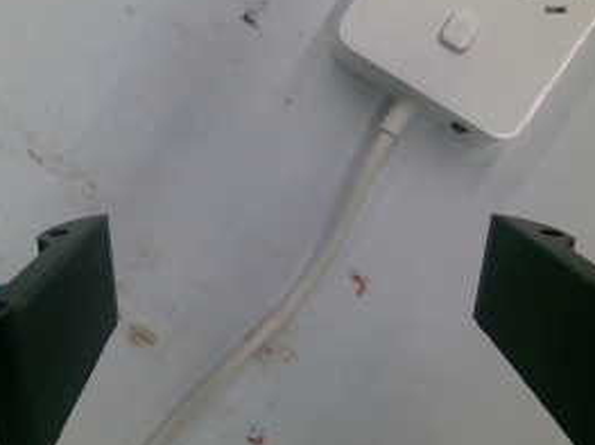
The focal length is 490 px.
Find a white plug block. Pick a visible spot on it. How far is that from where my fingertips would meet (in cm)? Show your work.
Where the fingertips would meet: at (297, 248), depth: about 11.2 cm
White plug block: at (462, 37), depth: about 19.2 cm
Forward = object depth - fingertip depth = 19.2 - 11.2 = 8.0 cm
Right of the fingertips: about 7.2 cm
Down from the fingertips: about -8.2 cm
Distance = sqrt(forward^2 + right^2 + down^2) = sqrt(8.0^2 + 7.2^2 + (-8.2)^2) = 13.5 cm
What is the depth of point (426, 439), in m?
0.241
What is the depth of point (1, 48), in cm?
24.2
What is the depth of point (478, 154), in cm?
22.5
